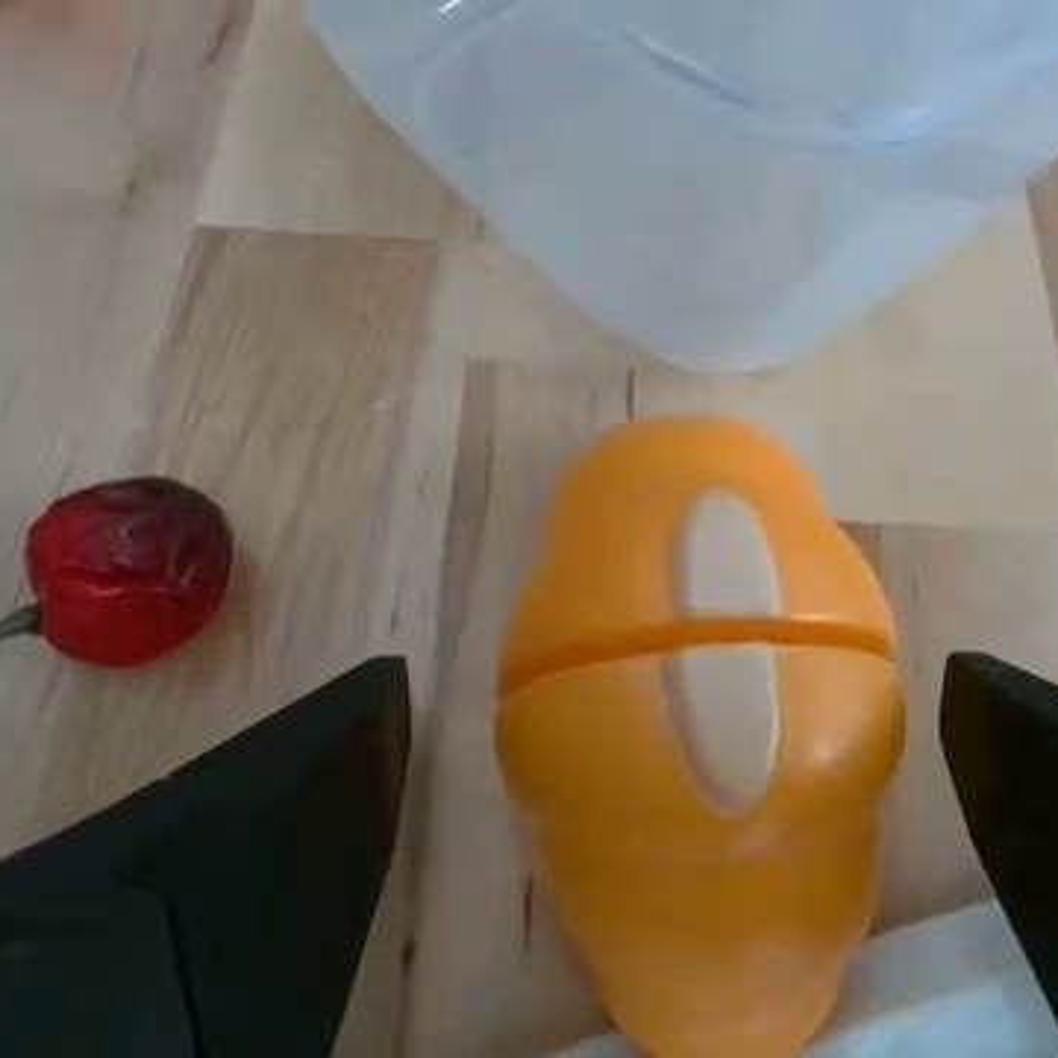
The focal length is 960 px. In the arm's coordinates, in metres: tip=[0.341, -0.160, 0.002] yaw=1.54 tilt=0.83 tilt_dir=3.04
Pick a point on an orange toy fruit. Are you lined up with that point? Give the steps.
Orange toy fruit: at (700, 730)
Spot straight below the gripper: (690, 693)
Error right in the picture ≈ -0.003 m
Error up in the picture ≈ -0.010 m
Picture right, in the arm's axes = (cos(yaw), sin(yaw)) = (cos(1.54), sin(1.54)) = (0.031, 1.000)
Picture up, in the arm's axes = (-sin(yaw), cos(yaw)) = (-1.000, 0.031)
Move = error right × picture right + error up × picture up = -0.003 × (0.031, 1.000) + (-0.010) × (-1.000, 0.031) = (0.010, -0.003) m
New position = tip + move = (0.341, -0.160) + (0.010, -0.003) = (0.351, -0.163) m
Length of the move = √(0.010² + (-0.003)²) = 0.010 m
Lined up (within 0.02 m)? 0.010 < 0.02, so yes
